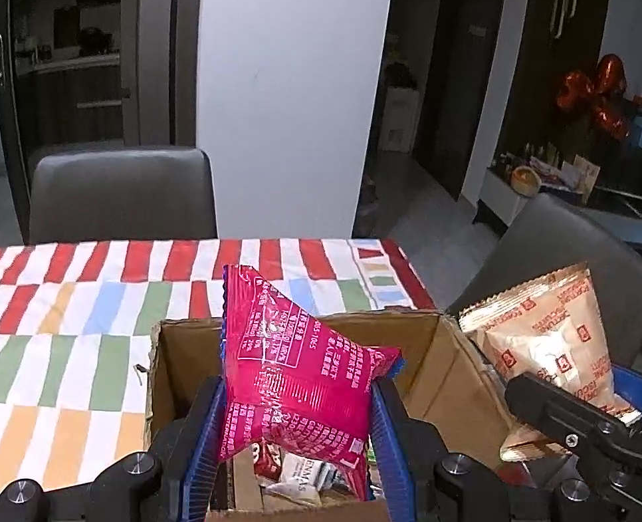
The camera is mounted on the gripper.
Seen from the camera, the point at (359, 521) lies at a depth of 20 cm.
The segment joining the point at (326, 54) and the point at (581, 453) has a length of 132 cm.
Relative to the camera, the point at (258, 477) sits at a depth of 32 cm.
